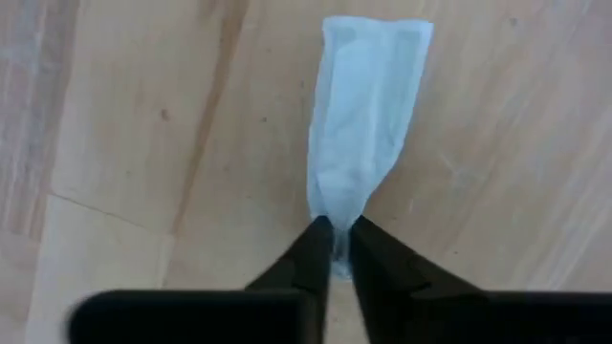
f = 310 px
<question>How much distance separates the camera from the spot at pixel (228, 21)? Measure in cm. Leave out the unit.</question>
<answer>8.9</answer>
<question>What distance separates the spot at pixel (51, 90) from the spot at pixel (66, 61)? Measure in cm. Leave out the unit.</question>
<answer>1.1</answer>
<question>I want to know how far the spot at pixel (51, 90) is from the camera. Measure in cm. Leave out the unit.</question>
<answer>9.5</answer>
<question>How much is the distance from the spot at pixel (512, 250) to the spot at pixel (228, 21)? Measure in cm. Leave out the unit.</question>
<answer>11.8</answer>
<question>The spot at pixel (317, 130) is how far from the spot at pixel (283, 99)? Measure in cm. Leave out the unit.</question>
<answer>1.4</answer>
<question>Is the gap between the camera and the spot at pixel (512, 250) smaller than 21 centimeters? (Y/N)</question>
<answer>Y</answer>
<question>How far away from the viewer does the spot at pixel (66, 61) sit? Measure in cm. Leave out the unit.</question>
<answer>9.3</answer>
